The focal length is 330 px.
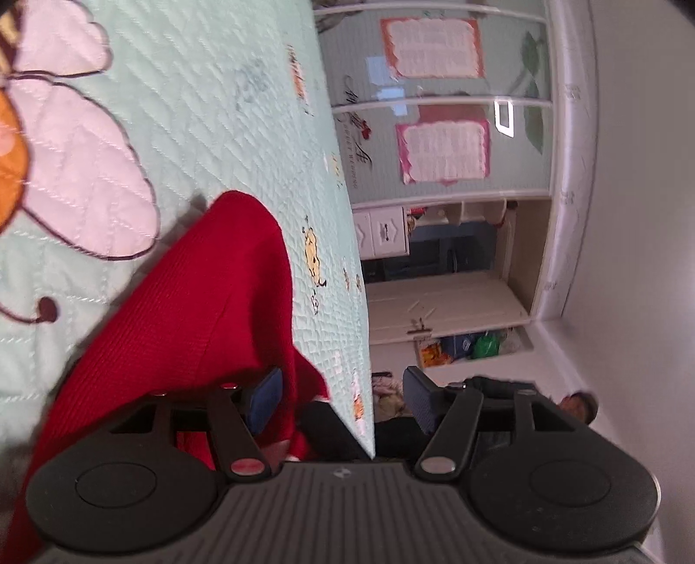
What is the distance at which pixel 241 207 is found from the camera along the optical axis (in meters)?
0.16

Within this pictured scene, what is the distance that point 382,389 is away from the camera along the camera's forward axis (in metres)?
1.71

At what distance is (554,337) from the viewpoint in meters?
2.59

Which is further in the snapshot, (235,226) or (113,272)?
(235,226)

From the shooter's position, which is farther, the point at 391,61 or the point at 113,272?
the point at 391,61

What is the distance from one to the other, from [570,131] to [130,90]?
2625mm

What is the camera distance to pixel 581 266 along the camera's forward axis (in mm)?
2285

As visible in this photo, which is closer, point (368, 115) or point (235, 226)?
point (235, 226)

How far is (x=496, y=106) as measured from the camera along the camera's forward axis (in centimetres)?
170.1

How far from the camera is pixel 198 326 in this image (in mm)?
124

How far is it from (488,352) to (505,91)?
2122mm

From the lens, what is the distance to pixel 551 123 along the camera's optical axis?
1.71 metres

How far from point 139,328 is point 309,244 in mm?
382

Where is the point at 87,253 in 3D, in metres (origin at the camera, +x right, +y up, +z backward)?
(-0.086, 0.014, -0.083)

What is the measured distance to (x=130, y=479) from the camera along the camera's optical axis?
51 mm

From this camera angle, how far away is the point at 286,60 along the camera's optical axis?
15.91 inches

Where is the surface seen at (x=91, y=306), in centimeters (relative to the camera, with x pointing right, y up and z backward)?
(-8.3, -0.4, -8.4)

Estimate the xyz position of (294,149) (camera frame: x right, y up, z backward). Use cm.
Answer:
(-6.6, 20.2, -41.4)

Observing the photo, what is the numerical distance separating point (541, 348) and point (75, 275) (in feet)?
10.35

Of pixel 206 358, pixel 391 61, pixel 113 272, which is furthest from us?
pixel 391 61

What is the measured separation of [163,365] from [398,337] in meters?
2.66

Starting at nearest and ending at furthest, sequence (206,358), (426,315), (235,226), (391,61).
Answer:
1. (206,358)
2. (235,226)
3. (391,61)
4. (426,315)

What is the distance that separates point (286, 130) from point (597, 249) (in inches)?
107.95
